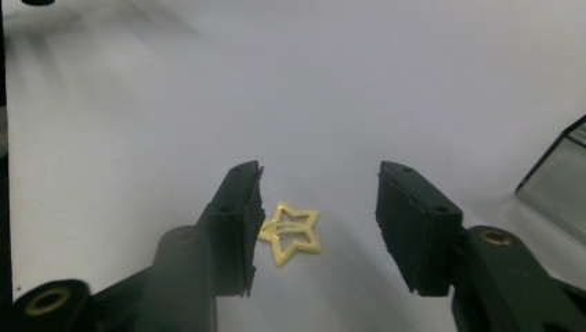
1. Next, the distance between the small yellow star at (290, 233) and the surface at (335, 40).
Looks like 0.168 metres.
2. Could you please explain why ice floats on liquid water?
Ice floats because it is less dense than liquid water.
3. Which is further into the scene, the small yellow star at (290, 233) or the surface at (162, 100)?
The surface at (162, 100) is the farther one.
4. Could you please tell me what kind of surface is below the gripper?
A plain white surface
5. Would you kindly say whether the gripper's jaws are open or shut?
The gripper's jaws are open.
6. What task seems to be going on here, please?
Picking up a small object
